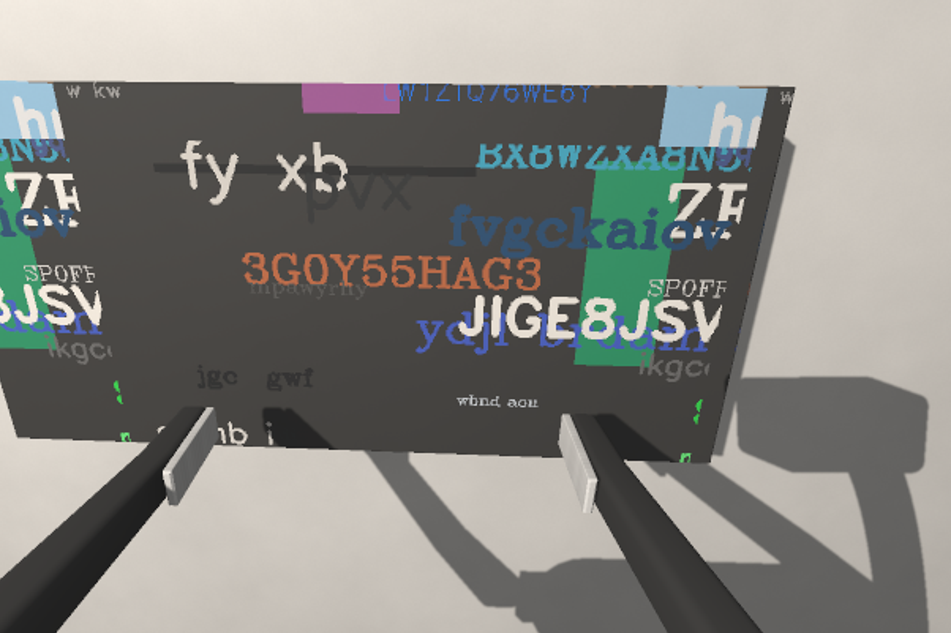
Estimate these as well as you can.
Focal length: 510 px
How close are the fingertips to the box at (360, 256), distance-wise?
51 mm
Report point (743, 330)'s offset above or below the gripper's aim line in the gripper's own frame.
5 mm up
Is point (743, 330) sitting left or right of the fingertips?
right
Is 300 mm more than the distance from the fingertips to point (872, 408)? Reply YES or NO.
YES
Please estimate how far point (743, 330) lies ahead of the gripper tips along its pointing axis.
51 mm
